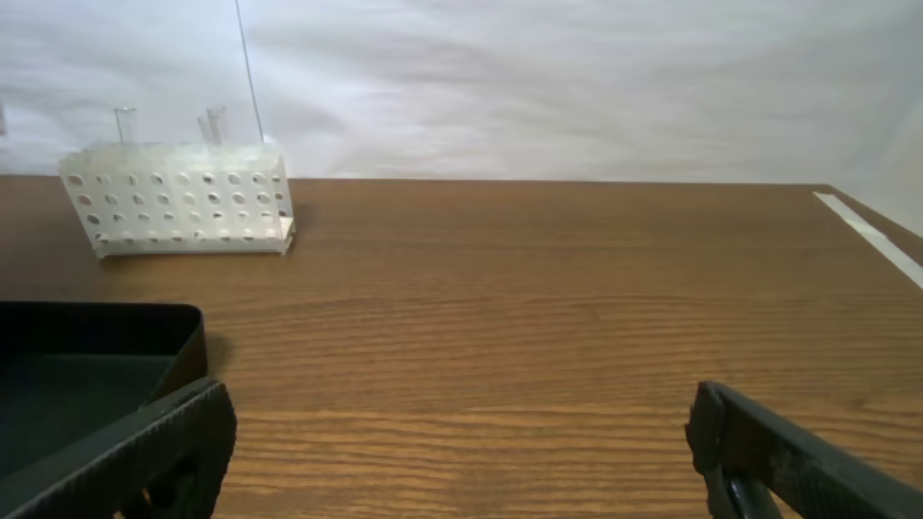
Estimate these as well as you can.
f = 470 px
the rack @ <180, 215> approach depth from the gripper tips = 0.32 metres.
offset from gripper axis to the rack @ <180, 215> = 0.26 metres to the left; 0.09 metres down.
